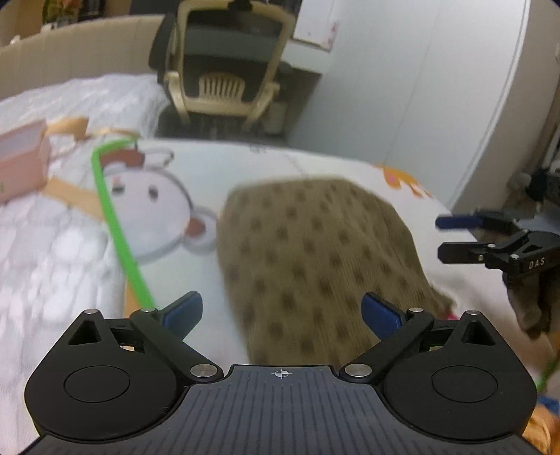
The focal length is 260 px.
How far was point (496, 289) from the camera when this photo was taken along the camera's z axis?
0.329 m

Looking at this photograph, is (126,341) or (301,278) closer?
(126,341)

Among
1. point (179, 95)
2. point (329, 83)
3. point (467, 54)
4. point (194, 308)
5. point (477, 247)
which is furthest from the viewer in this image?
point (329, 83)

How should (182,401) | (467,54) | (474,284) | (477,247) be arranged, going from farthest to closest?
(467,54) → (474,284) → (477,247) → (182,401)

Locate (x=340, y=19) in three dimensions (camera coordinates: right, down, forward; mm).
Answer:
(362, -1280, 1158)

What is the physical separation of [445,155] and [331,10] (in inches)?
48.98

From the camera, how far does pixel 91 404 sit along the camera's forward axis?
3.9 centimetres

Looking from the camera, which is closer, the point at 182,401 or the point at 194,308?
the point at 182,401

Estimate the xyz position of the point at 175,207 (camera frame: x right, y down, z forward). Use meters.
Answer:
(-0.126, -0.029, 0.294)

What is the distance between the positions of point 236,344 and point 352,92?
4.468 feet

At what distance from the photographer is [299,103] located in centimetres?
170.4

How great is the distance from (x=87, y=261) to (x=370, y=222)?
0.300 m

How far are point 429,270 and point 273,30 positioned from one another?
101.8cm

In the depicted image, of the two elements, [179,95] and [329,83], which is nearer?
[179,95]

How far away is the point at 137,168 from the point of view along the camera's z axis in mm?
319

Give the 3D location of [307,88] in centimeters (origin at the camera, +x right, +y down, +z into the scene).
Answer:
(18.4, -98.0, 158.2)

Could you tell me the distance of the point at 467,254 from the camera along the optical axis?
18.0 centimetres

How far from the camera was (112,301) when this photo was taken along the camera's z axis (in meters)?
0.196

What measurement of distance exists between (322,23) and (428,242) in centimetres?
160.0

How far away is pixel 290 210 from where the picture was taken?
8.95 inches

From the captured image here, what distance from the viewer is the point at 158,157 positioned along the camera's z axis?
34.5 centimetres

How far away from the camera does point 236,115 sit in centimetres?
102.3

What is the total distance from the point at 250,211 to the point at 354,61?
1.344 m
